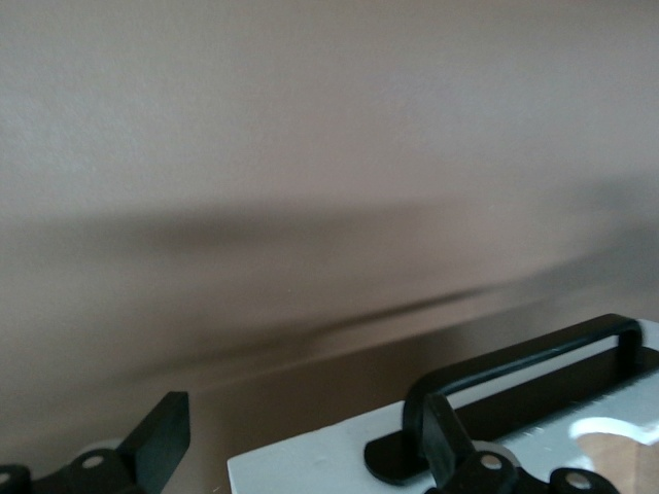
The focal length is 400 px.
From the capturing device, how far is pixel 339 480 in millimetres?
182

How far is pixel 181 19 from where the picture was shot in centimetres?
23.7

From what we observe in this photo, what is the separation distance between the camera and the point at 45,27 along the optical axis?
0.692 feet

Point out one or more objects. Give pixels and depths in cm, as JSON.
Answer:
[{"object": "handle", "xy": [515, 360], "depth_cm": 20.1}]

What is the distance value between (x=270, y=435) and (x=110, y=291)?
0.17 m

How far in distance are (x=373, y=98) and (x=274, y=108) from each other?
78mm

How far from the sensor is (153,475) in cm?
12.1

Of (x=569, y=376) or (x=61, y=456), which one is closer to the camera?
(x=569, y=376)

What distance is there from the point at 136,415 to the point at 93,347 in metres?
0.06

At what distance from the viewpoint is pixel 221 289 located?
0.912ft

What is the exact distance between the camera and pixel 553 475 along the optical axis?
97 mm

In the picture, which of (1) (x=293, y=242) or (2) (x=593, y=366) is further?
(1) (x=293, y=242)

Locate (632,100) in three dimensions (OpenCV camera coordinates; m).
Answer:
(0.329, -0.166, 0.434)

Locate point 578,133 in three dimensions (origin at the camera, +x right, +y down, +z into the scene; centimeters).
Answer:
(25.2, -12.2, 40.7)

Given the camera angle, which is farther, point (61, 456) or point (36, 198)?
point (61, 456)

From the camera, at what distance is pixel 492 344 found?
1.349 ft

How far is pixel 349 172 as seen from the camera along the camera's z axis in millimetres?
304

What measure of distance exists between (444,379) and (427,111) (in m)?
0.22
